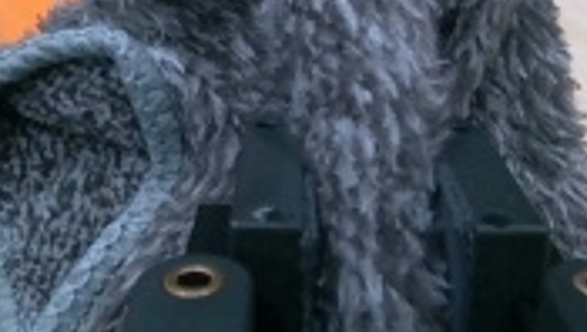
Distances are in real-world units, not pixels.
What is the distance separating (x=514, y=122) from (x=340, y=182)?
33mm

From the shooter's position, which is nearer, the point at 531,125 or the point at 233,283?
the point at 233,283

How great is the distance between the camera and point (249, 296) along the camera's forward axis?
6.8 cm

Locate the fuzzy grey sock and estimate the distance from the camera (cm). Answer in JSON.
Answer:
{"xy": [363, 25], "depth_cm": 9.0}

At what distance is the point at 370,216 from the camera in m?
0.083

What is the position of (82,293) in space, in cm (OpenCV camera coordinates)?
(-2.7, 1.6, 9.4)

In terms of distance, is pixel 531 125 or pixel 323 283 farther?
pixel 531 125

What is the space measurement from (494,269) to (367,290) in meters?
0.014

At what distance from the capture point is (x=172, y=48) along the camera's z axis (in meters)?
0.108

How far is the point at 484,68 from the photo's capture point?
0.327 feet

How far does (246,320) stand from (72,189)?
0.057 meters

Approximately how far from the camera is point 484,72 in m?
0.101

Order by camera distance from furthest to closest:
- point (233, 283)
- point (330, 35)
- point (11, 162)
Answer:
point (11, 162)
point (330, 35)
point (233, 283)

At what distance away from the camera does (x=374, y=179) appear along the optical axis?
0.278 feet

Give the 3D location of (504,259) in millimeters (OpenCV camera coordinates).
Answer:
(21, 9, 75)

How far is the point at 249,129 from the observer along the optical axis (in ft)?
0.307

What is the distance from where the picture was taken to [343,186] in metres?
0.085
